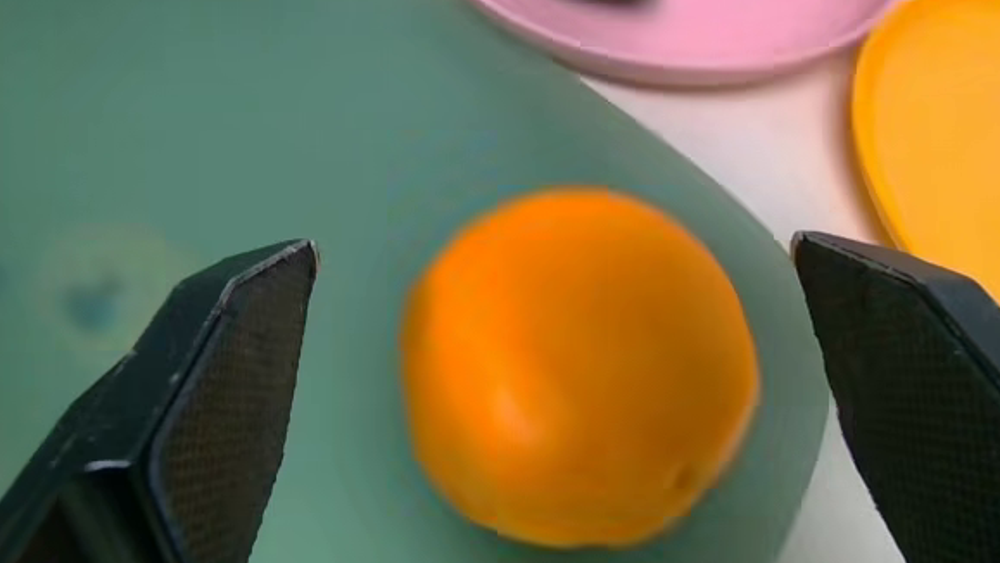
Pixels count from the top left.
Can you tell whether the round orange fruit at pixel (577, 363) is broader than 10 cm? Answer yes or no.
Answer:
No
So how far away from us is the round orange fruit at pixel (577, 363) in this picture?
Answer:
4.6 in
